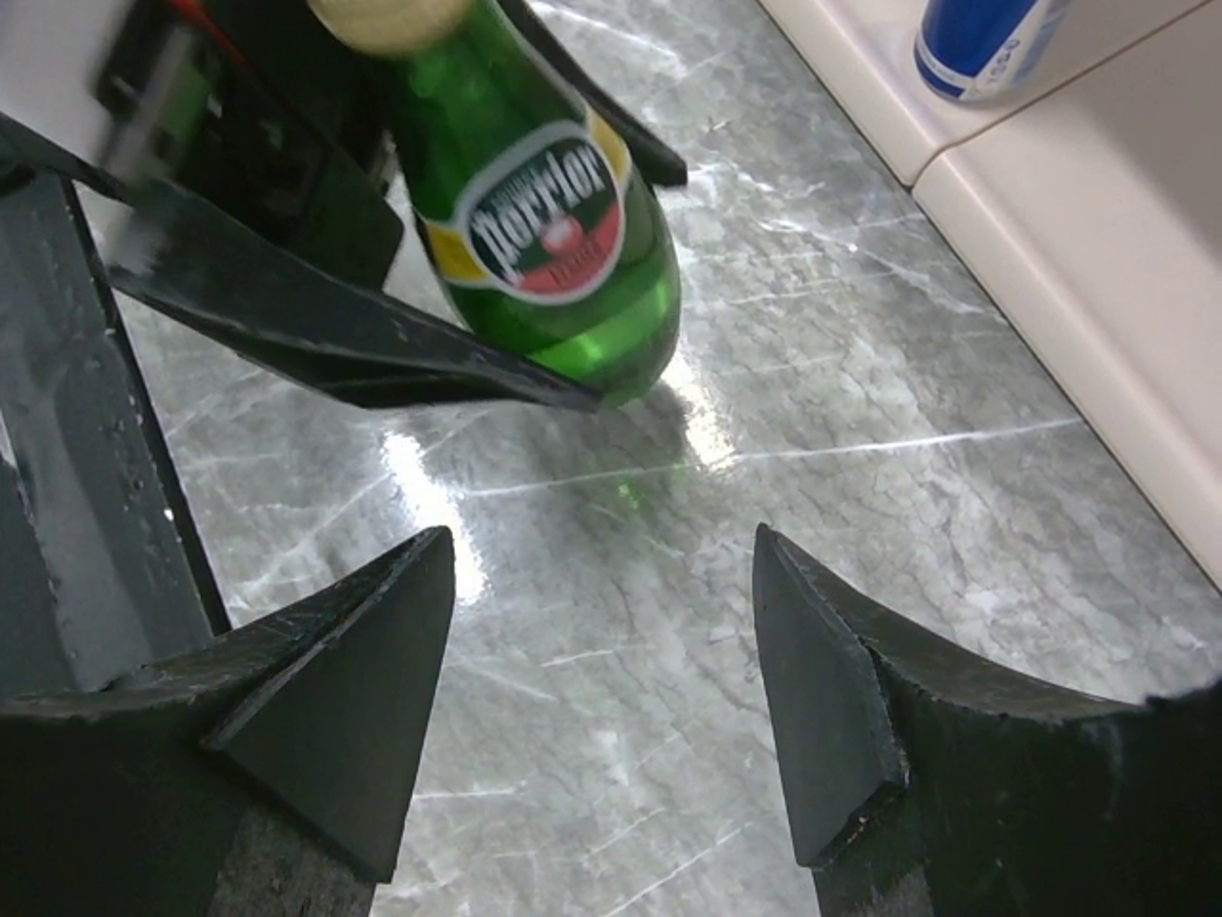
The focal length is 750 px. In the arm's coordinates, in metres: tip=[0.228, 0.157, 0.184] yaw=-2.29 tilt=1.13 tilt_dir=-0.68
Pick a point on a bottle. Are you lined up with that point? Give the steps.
Bottle: at (541, 220)
Spot straight below the gripper: (656, 601)
Offset right in the image ≈ -0.014 m
Offset up in the image ≈ 0.072 m
Image right, in the arm's axes = (cos(yaw), sin(yaw)) = (cos(-2.29), sin(-2.29)) = (-0.659, -0.752)
Image up, in the arm's axes = (-sin(yaw), cos(yaw)) = (0.752, -0.659)
Move = offset right × image right + offset up × image up = -0.014 × (-0.659, -0.752) + 0.072 × (0.752, -0.659) = (0.063, -0.037) m
Goal = tip + move = (0.228, 0.157) + (0.063, -0.037) = (0.291, 0.120) m
Distance to move = √(0.063² + (-0.037)²) = 0.073 m
Lined up (within 0.02 m)? 0.073 ≥ 0.02, so no
